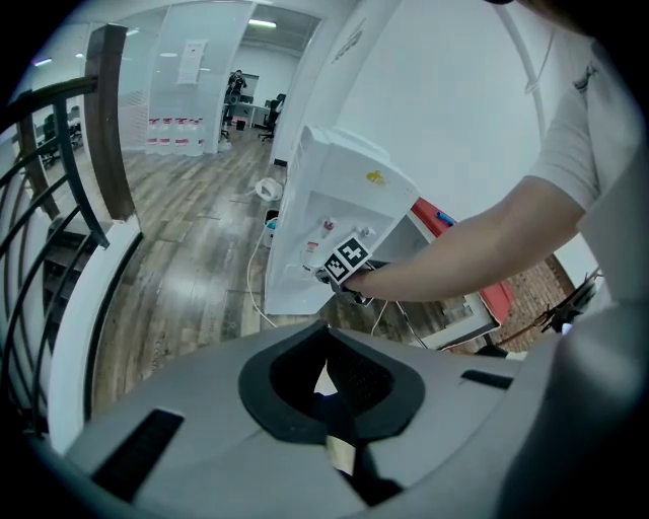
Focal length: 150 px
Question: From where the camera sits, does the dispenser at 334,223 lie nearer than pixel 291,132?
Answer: Yes

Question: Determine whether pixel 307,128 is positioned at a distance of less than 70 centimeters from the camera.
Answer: Yes

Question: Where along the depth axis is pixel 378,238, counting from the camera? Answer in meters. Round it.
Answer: It's roughly 0.46 meters from the lens.

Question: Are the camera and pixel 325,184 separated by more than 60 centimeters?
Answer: No

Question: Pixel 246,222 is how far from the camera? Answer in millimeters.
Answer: 1157 millimeters, roughly.

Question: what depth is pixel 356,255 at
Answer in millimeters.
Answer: Maybe 309 millimeters.

